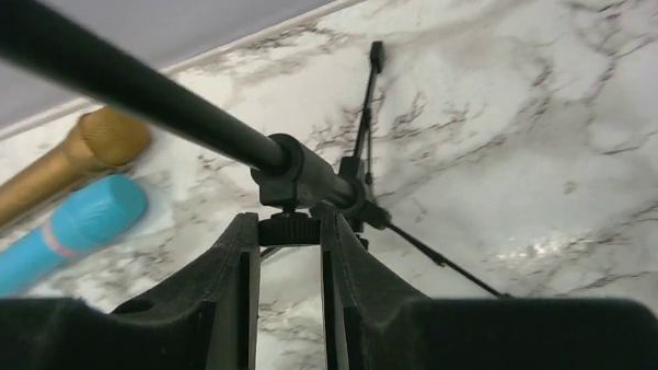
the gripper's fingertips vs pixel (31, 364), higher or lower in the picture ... higher
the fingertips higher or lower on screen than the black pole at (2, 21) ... lower
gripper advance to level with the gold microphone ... 5.4 inches
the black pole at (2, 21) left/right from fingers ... 1.3 inches to the left
